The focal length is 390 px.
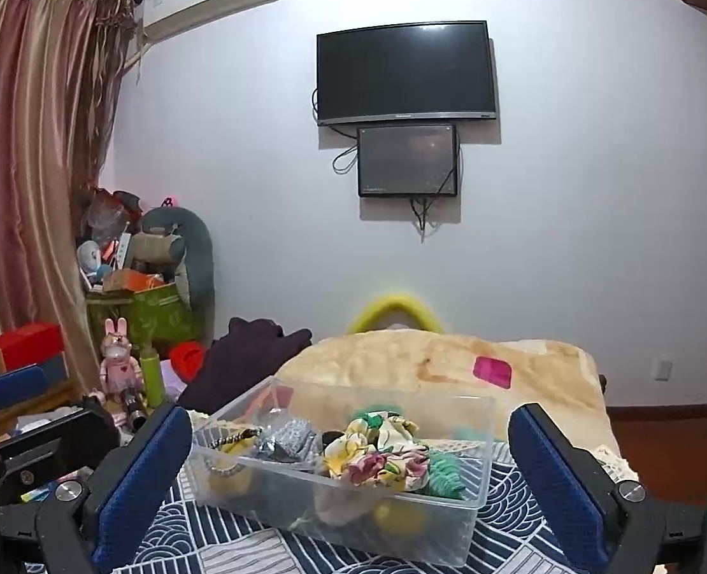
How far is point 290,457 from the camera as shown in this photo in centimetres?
27.8

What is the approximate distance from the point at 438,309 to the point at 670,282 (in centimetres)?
106.6

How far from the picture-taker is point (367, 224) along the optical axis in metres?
1.63

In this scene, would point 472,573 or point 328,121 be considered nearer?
point 472,573

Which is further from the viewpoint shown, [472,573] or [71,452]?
[472,573]

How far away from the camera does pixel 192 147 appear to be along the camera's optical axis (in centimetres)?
178.8

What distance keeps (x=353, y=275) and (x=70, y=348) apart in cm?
139.8

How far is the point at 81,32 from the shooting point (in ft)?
4.74

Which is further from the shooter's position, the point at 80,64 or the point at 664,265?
the point at 80,64

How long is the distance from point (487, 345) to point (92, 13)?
8.373ft

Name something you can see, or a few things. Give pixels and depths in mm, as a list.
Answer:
- green scrunchie [445,475]: 249 mm

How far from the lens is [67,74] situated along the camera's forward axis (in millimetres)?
1448

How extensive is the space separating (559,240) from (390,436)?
4.665 feet

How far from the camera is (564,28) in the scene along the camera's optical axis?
122.2 centimetres

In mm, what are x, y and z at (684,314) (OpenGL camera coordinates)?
(1468, -105, -1286)

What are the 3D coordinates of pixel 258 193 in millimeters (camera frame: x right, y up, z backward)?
(-430, 432, -1736)

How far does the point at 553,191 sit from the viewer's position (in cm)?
138.7

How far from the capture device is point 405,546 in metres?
0.24
